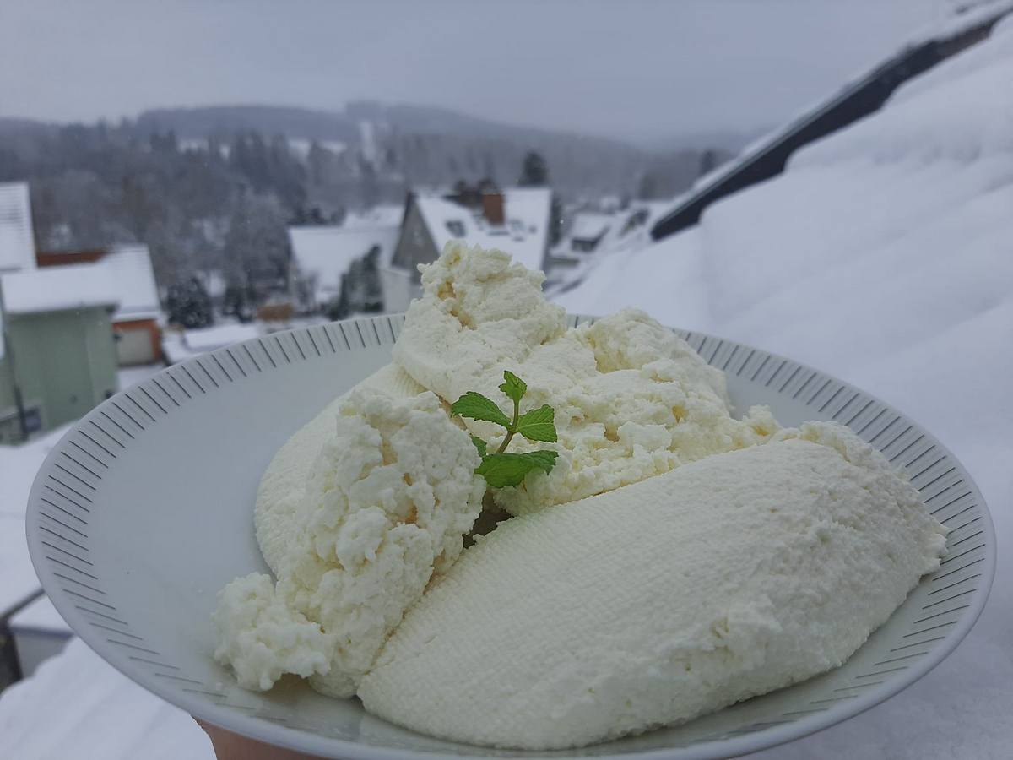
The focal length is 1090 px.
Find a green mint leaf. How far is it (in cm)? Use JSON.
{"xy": [513, 467], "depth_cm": 27.7}
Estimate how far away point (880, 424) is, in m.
0.335
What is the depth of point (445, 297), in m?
0.368
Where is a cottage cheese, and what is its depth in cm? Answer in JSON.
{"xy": [663, 597], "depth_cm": 24.3}
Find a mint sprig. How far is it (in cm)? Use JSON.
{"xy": [517, 424], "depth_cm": 29.4}
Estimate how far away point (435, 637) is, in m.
0.252
